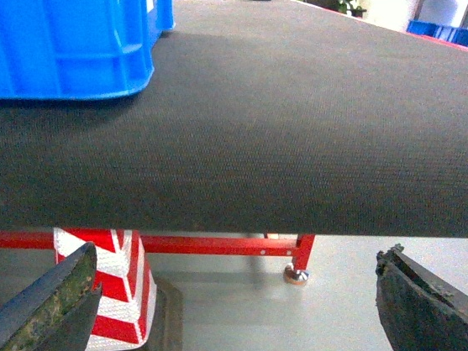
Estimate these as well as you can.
Query: fingers to the large blue crate at x=26, y=32 how far
A. 9.8 centimeters
B. 16.7 centimeters
Result: B. 16.7 centimeters
